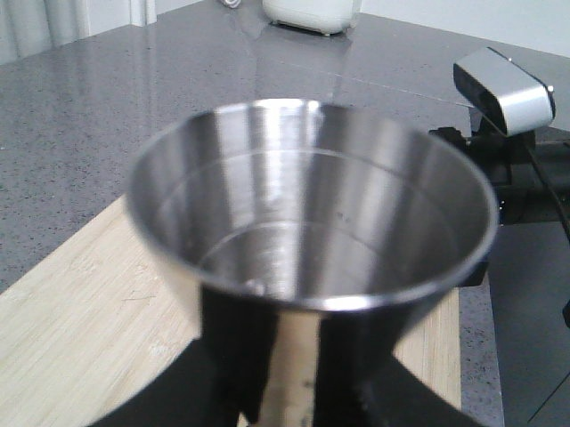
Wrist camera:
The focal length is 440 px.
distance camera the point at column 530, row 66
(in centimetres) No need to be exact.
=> 105 centimetres
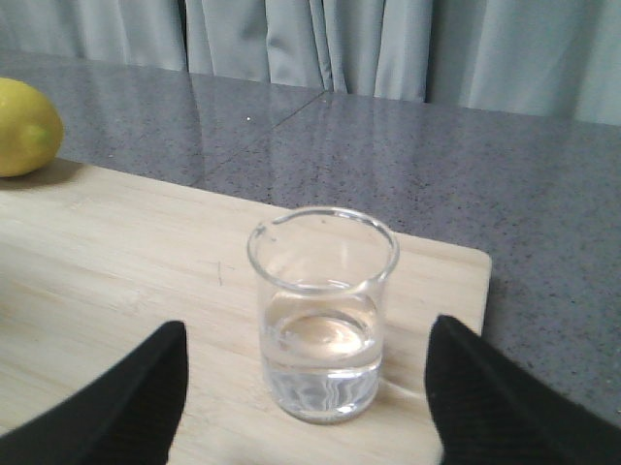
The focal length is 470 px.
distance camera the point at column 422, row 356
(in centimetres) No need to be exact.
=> 19 centimetres
